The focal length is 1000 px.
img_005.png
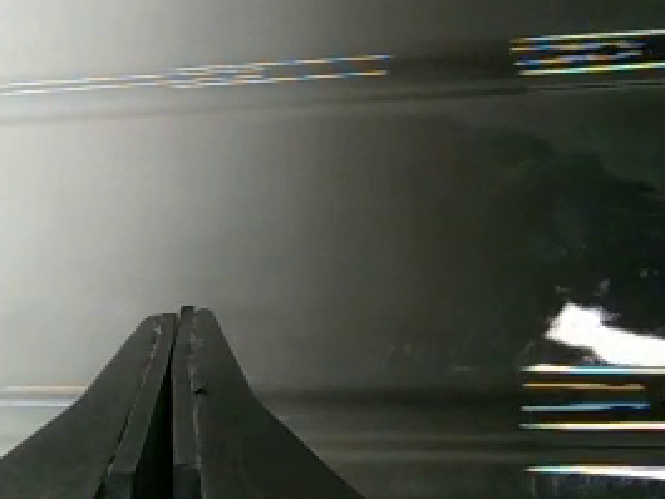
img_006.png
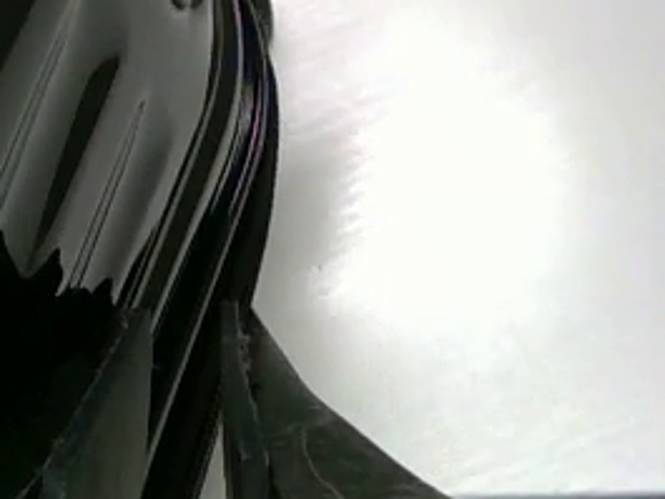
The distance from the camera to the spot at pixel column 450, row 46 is 31.7 centimeters.
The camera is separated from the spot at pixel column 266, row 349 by 12.5 centimeters.
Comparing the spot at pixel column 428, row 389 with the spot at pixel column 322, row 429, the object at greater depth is the spot at pixel column 428, row 389.
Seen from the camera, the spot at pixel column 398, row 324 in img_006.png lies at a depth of 29.5 centimeters.
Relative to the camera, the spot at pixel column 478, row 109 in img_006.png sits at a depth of 31.1 centimeters.
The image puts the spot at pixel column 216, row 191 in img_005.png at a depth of 20.6 centimeters.
